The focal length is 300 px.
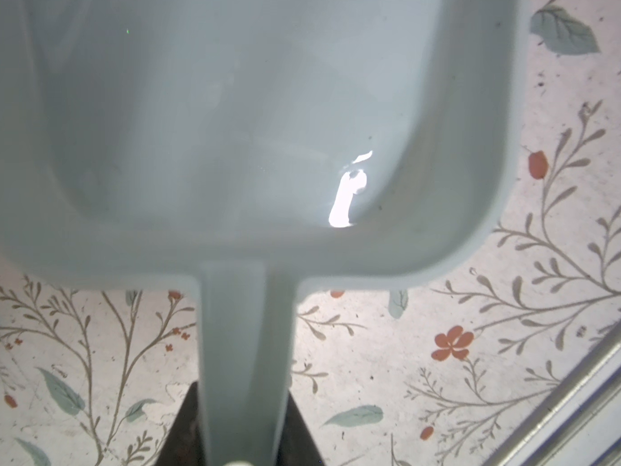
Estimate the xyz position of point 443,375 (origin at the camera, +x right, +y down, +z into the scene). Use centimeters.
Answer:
(6.2, 6.5, 16.8)

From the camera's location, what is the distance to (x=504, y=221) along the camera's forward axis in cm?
15.0

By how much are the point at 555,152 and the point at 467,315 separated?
0.07m

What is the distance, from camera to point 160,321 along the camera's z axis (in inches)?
5.23

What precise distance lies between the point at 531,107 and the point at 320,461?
14.0 cm

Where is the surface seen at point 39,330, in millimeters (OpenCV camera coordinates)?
(-132, 45, 122)

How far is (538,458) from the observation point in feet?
0.63

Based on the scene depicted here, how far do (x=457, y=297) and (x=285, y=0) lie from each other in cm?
13.5

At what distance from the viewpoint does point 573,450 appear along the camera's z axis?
7.61 inches

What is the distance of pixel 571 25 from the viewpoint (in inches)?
5.24

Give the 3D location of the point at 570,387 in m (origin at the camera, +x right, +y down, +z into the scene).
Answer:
(0.121, 0.069, 0.182)

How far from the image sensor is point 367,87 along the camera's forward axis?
99 millimetres

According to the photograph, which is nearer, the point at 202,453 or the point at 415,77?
the point at 202,453

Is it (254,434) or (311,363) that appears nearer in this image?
(254,434)

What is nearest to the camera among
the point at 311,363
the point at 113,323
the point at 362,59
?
the point at 362,59

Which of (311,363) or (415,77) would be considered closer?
(415,77)

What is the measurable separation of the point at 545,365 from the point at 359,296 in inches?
3.79

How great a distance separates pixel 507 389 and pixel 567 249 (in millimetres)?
69

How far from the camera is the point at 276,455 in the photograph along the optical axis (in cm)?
7.1

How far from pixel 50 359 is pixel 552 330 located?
24.1cm

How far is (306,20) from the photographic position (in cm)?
9.2

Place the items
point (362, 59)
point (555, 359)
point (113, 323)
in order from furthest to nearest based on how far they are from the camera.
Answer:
point (555, 359) > point (113, 323) > point (362, 59)

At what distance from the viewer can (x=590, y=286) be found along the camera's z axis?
16.7 centimetres
